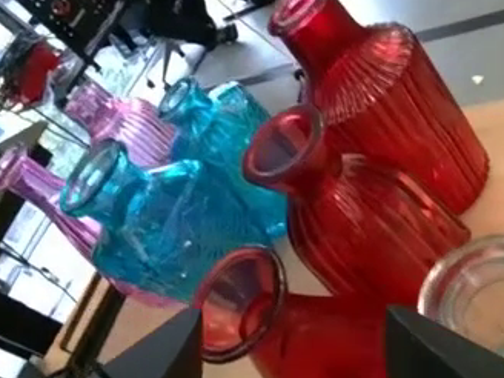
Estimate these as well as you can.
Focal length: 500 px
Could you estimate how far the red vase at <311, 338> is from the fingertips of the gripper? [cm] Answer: 7.3
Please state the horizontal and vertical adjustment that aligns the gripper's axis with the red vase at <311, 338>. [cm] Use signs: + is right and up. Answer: [1.2, -4.0]
